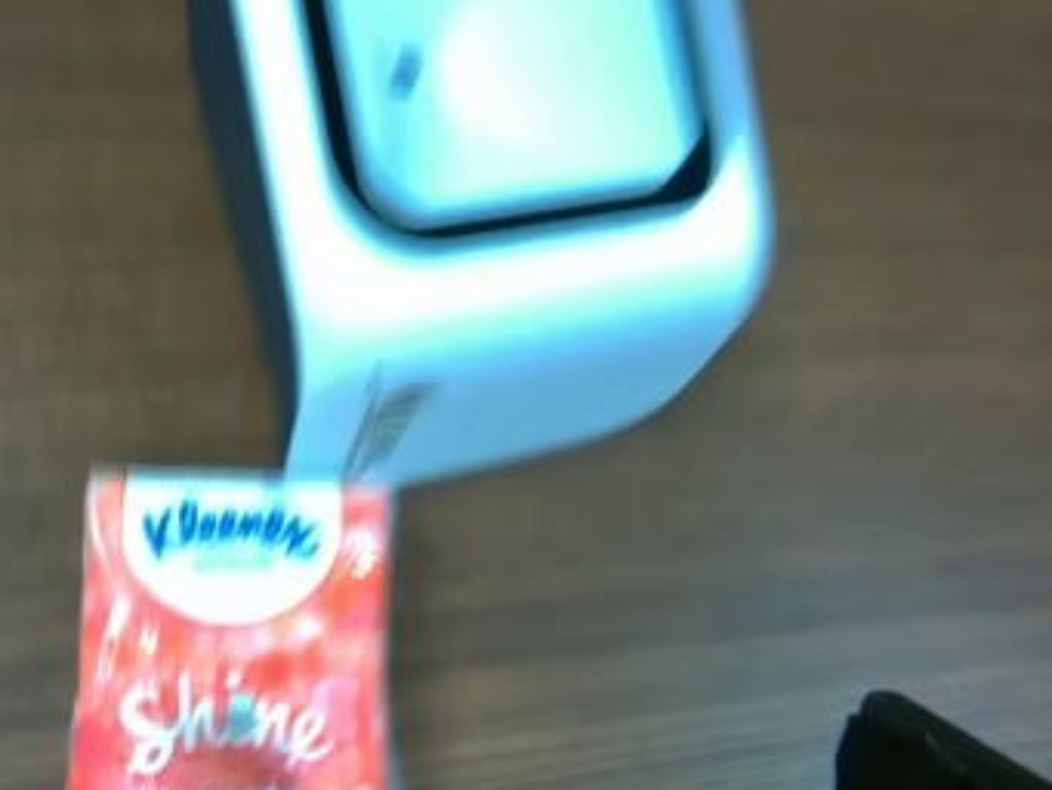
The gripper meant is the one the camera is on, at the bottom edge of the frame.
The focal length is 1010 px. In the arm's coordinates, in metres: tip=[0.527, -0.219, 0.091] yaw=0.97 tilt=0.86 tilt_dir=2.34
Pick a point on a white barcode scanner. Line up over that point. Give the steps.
White barcode scanner: at (476, 72)
Where the gripper would land: (268, 772)
Error right in the picture: about 0.023 m
Error up in the picture: about 0.108 m
Picture right, in the arm's axes = (cos(yaw), sin(yaw)) = (cos(0.97), sin(0.97)) = (0.565, 0.825)
Picture up, in the arm's axes = (-sin(yaw), cos(yaw)) = (-0.825, 0.565)
Move = error right * picture right + error up * picture up = 0.023 * (0.565, 0.825) + 0.108 * (-0.825, 0.565) = (-0.076, 0.080) m
New position = tip + move = (0.527, -0.219) + (-0.076, 0.080) = (0.451, -0.139) m
Length of the move = sqrt((-0.076)^2 + 0.080^2) = 0.110 m
Lined up to begin with (within 0.02 m)? 0.110 >= 0.02, so no
